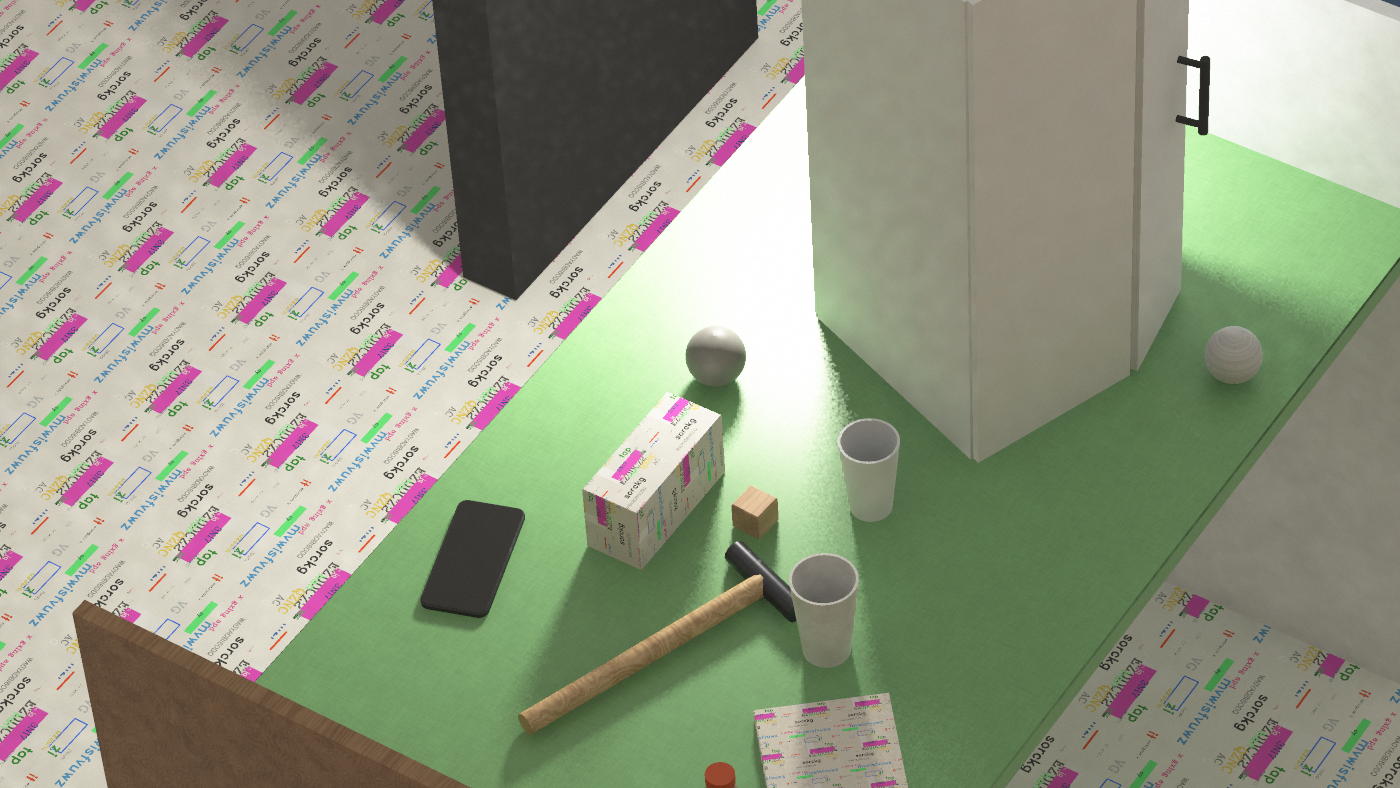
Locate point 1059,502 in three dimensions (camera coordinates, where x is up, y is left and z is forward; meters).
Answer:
(-0.116, -0.384, 5.576)

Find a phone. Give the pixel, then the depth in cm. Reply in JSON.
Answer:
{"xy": [472, 558], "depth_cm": 554.9}

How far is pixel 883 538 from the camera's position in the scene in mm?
5552

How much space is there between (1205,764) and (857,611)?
995 millimetres

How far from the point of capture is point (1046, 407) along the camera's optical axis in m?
5.639

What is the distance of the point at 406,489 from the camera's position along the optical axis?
6.720m

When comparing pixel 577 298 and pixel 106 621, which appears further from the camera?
pixel 577 298

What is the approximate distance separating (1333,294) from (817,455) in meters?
0.615

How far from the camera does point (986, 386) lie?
5546 mm

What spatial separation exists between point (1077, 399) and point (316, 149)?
70.95 inches

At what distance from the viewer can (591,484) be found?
5.504 metres

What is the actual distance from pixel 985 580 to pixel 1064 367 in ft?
0.876

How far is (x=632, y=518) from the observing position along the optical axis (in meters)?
5.482

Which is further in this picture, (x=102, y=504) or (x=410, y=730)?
(x=102, y=504)

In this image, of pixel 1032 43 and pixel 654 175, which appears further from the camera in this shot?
pixel 654 175

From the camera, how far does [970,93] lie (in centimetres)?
523.5

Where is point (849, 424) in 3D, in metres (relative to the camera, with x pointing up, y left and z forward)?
(-0.032, -0.158, 5.530)

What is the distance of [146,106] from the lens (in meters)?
7.244
